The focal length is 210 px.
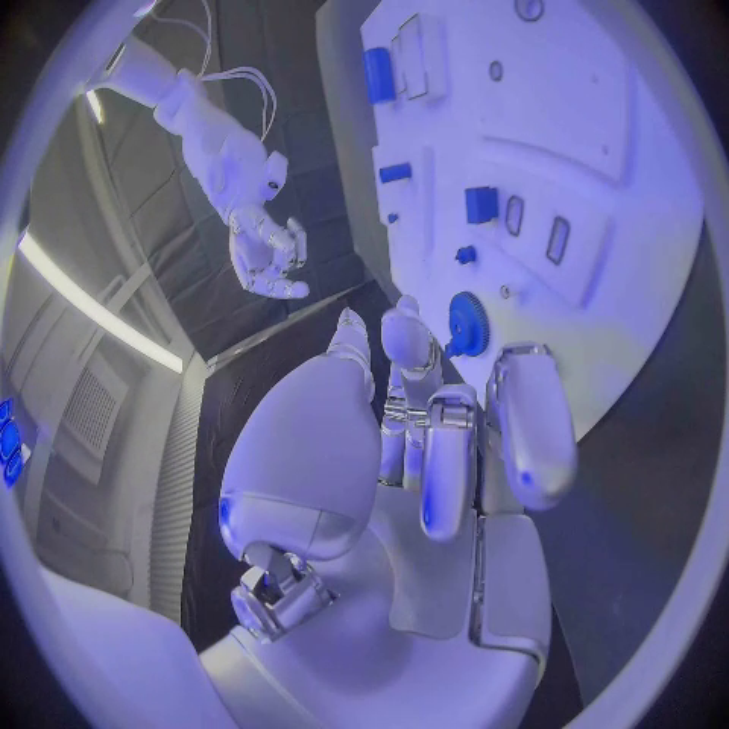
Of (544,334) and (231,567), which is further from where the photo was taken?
(231,567)

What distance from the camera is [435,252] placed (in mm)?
248

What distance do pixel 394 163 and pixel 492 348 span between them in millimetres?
232

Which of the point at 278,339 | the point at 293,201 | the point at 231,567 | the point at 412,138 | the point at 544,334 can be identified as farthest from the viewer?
the point at 278,339

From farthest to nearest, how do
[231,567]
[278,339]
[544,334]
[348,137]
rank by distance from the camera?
1. [278,339]
2. [231,567]
3. [348,137]
4. [544,334]

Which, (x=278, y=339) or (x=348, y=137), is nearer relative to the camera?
(x=348, y=137)

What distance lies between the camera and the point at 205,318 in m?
1.03

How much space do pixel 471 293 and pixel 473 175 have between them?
9.9 cm

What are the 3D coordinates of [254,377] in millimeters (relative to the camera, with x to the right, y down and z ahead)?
(-658, 44, 1092)

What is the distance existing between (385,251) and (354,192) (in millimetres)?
209

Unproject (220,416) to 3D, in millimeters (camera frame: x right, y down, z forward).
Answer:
(-855, 229, 1012)

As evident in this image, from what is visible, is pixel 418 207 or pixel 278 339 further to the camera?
pixel 278 339

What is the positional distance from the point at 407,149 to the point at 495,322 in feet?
0.62

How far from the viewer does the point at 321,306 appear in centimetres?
126.4

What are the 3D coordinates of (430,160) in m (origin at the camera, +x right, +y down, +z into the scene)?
(0.067, -0.178, 0.172)

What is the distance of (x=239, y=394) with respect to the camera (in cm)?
105.8

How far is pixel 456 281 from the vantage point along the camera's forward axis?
0.23m

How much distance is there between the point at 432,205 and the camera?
20.7 cm

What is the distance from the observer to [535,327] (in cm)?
13.3

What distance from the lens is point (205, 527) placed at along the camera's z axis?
2.299ft

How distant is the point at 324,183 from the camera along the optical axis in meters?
0.90

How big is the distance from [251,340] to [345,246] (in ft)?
2.64

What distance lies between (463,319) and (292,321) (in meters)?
1.23
